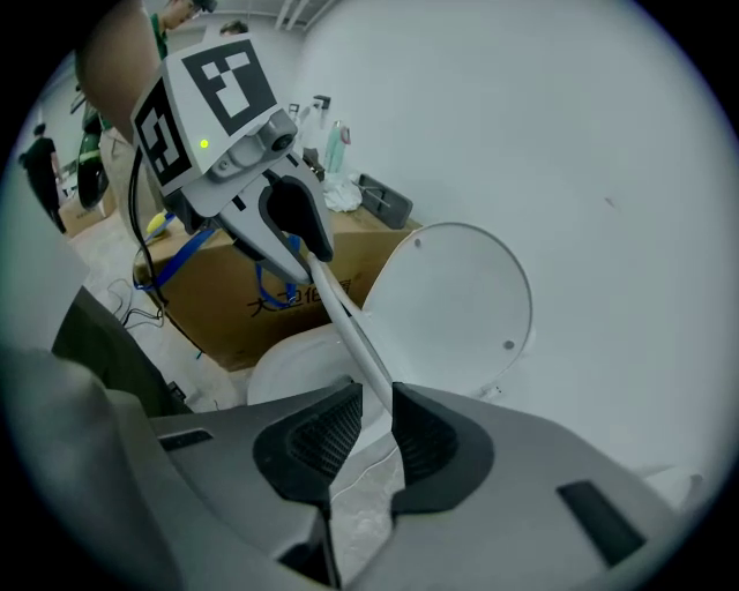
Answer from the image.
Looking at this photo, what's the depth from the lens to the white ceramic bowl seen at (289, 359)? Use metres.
0.494 metres.

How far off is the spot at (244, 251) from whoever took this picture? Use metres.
0.123 metres.

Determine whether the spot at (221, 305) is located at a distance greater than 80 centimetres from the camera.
No.

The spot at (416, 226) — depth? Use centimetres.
61.2 centimetres.

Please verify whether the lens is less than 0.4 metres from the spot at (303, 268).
Yes.

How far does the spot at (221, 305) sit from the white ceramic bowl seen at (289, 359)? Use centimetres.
25.4 centimetres.

